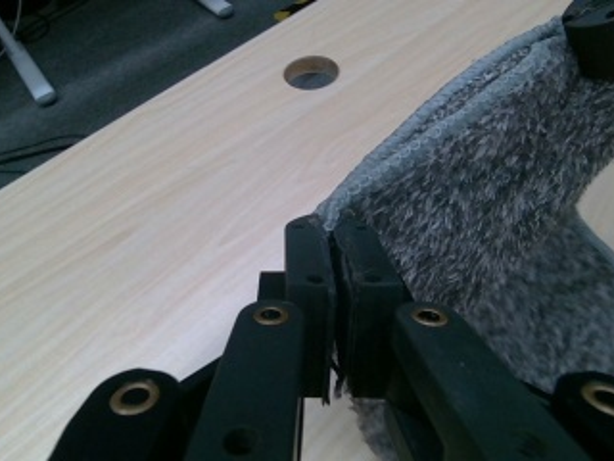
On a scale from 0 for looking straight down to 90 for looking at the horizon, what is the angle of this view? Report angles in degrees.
35 degrees
